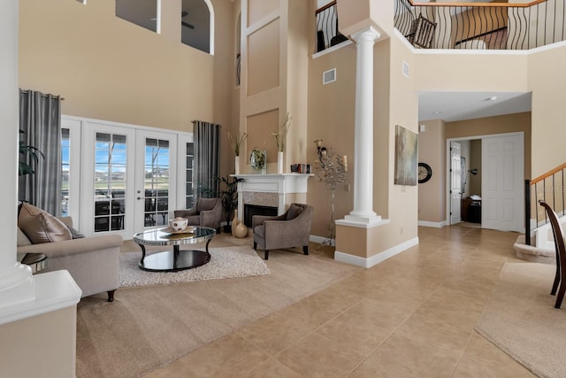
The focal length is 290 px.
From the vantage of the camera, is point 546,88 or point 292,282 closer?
point 292,282

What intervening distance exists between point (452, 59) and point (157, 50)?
5.97m

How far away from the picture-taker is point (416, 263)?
14.1ft

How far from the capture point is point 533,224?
525 cm

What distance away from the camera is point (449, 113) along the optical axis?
705 centimetres

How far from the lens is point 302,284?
3.38 metres

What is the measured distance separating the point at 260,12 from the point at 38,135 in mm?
4908

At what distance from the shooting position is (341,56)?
17.6 ft

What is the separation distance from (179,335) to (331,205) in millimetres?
3803

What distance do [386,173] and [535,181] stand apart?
7.90 ft

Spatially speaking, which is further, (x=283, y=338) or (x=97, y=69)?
(x=97, y=69)

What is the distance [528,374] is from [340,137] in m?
4.15

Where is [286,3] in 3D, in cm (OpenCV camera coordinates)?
(8, -363, 560)

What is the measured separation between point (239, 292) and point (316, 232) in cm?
291

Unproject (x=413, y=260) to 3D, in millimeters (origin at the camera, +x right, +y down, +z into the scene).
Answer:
(2023, 1111, 4441)

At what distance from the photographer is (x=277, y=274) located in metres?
3.71

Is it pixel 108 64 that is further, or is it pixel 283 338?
pixel 108 64

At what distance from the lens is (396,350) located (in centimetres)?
208

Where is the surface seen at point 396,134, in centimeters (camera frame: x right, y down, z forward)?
(189, -91, 476)

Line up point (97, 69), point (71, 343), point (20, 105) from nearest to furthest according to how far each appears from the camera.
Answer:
point (71, 343)
point (20, 105)
point (97, 69)

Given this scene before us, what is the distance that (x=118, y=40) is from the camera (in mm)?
5617

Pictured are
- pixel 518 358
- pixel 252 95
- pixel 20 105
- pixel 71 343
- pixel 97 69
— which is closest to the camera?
pixel 71 343

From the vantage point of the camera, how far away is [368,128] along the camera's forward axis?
4.32 metres
